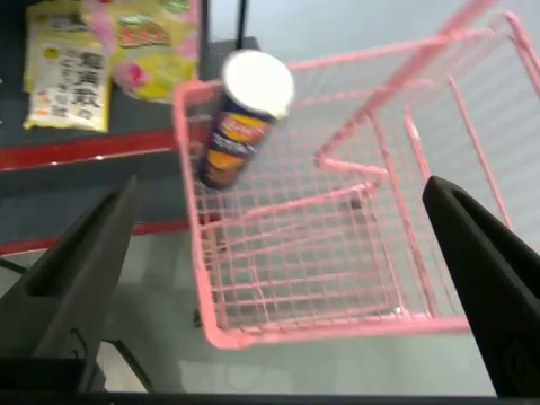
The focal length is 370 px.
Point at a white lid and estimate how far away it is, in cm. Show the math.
Position in the image: (256, 76)
Edge pixels: (222, 71), (294, 92)
Size in pixels = √((294 - 222)² + (92 - 71)²) = 75 px
Physical size ≈ 6.9 cm
Depth = focal length · physical size / size in pixels = 370 · 6.9 / 75 = 34.0 cm
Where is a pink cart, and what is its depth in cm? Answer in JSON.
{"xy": [318, 263], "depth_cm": 110.3}
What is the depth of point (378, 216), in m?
1.144
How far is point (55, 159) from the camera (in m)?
0.650
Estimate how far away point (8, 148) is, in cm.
61.9
